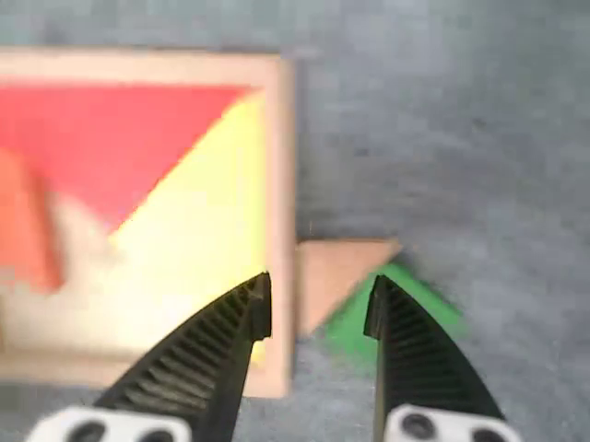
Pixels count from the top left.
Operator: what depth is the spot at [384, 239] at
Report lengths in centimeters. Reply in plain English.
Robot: 14.5 cm or so.
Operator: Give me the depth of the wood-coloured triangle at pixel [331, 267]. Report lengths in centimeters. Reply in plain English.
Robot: Looks like 14.2 cm.
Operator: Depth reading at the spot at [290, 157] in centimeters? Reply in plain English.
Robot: It's about 14.1 cm away.
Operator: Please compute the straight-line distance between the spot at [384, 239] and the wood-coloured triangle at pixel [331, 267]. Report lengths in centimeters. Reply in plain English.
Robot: Straight line: 2.1 cm.
